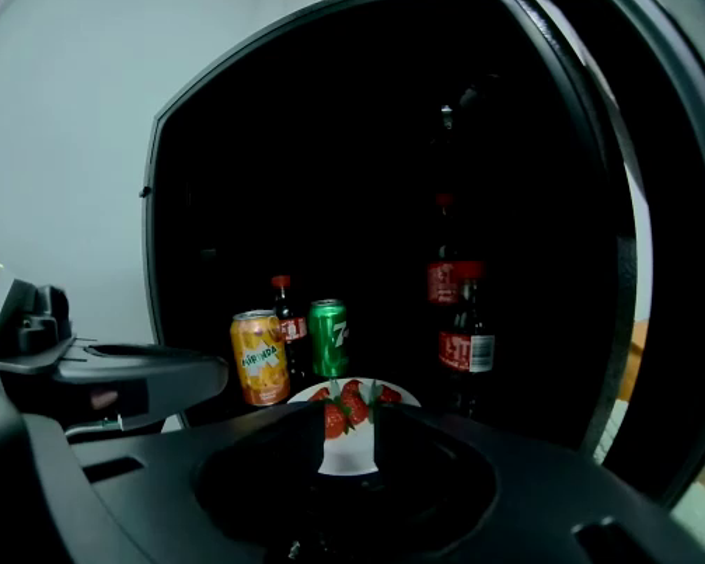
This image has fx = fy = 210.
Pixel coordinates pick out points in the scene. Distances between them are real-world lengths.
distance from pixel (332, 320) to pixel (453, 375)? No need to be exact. About 17 cm apart.
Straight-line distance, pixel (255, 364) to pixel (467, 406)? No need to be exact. My estimate is 22 cm.
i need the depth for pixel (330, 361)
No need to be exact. The camera is 29 cm from pixel (330, 361).
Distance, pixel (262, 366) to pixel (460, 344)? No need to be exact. About 21 cm, straight-line.
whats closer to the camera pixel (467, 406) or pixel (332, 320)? The closer one is pixel (467, 406).
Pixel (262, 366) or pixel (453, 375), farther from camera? Pixel (262, 366) is the more distant one.
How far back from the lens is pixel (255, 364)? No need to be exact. The depth is 22 cm.
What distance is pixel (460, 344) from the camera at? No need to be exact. Close to 16 cm.
